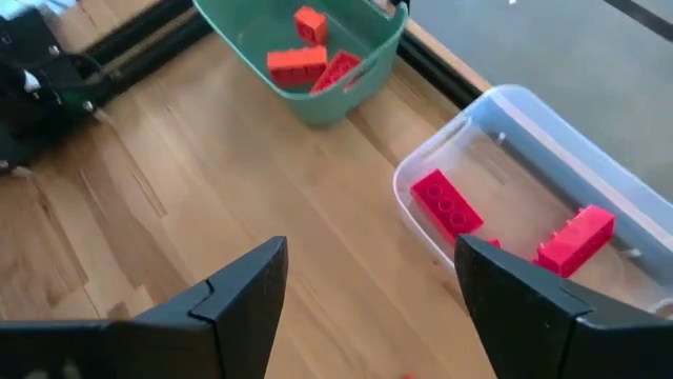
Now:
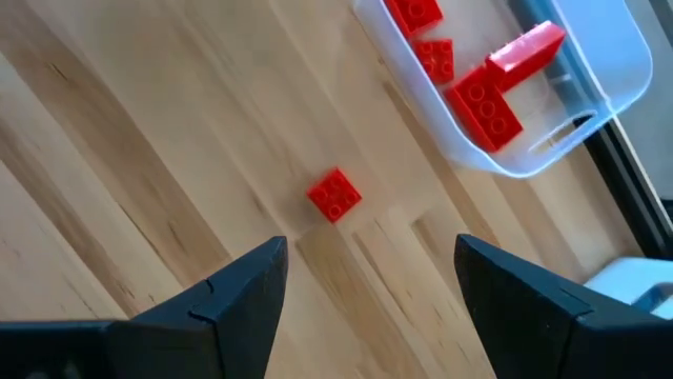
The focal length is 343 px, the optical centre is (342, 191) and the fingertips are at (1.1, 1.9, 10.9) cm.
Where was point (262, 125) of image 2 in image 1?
[337, 338]
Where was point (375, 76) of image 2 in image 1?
[432, 277]
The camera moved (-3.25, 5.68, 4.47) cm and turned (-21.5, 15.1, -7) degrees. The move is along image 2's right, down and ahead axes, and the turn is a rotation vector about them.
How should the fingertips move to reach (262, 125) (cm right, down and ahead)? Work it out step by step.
Same point in image 1: (337, 338)
Lens distortion: small
Without the rotation = (337, 338) rotated by (21.5, -15.1, 7) degrees = (238, 197)
Shift in y = 197 - 125 = 72 px
Pixels from centre = 197 - 191 = 6 px
Depth = (focal length * move down - pixels from centre * move ahead) / shift = (343 * 5.68 - 6 * 4.47) / 72 = (1948.24 - 26.82) / 72 = 1921.42 / 72 = 26.7 cm
Right of the camera = (x - centre x) * depth / focal length = (262 - 342) * 26.7 / 343 = -6.2 cm
Down from the camera = (y - centre y) * depth / focal length = (125 - 191) * 26.7 / 343 = -5.1 cm
Offset = (right, down, depth) - fingertips = (-6.2, -5.1, 26.7) - (1.1, 1.9, 10.9) = (-7.3, -7.0, 15.8) cm
Between the fingers? no
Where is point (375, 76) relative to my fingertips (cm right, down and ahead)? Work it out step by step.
Same point in image 1: (432, 277)
Lens distortion: small
Without the rotation = (432, 277) rotated by (21.5, -15.1, 7) degrees = (335, 150)
Shift in y = 150 - 76 = 74 px
Pixels from centre = 150 - 191 = -41 px
Depth = (focal length * move down - pixels from centre * move ahead) / shift = (343 * 5.68 - (-41) * 4.47) / 74 = (1948.24 - (-183.27)) / 74 = 2131.51 / 74 = 28.8 cm
Right of the camera = (x - centre x) * depth / focal length = (375 - 342) * 28.8 / 343 = 2.8 cm
Down from the camera = (y - centre y) * depth / focal length = (76 - 191) * 28.8 / 343 = -9.7 cm
Offset = (right, down, depth) - fingertips = (2.8, -9.7, 28.8) - (1.1, 1.9, 10.9) = (1.7, -11.6, 17.9) cm
Between the fingers? no
